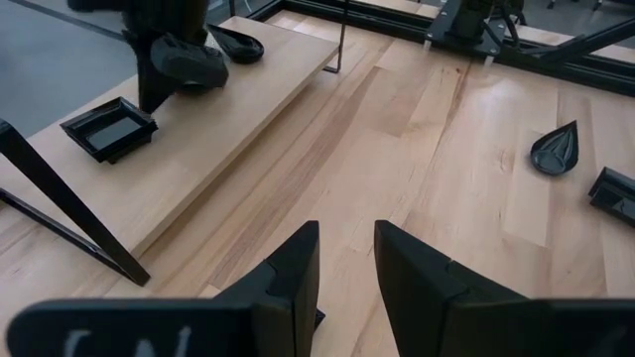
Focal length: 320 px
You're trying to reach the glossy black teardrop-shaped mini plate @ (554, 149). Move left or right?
Right.
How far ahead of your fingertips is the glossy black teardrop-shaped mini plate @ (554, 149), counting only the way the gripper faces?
~286 millimeters.
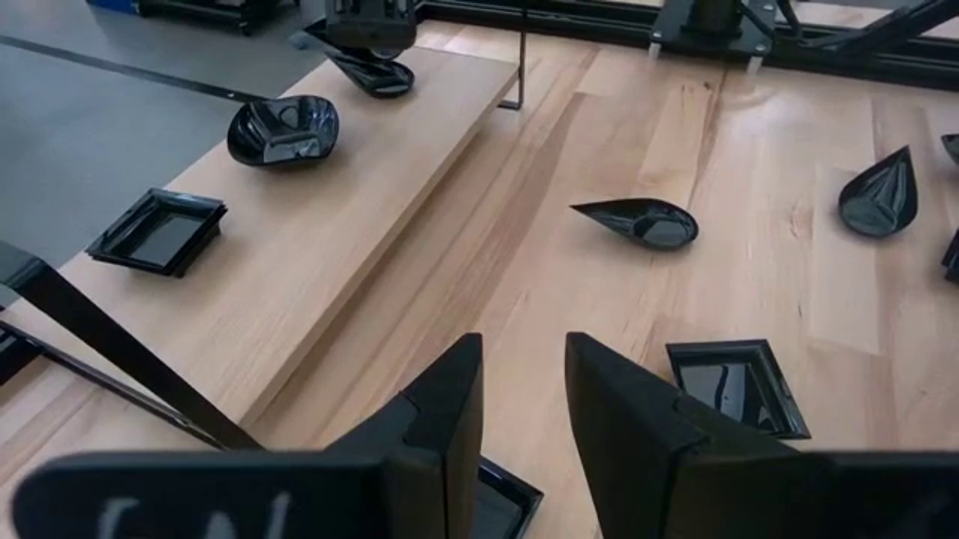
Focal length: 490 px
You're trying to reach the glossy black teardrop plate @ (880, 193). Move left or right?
Right.
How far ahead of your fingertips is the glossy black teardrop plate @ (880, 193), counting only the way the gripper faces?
~275 millimeters.
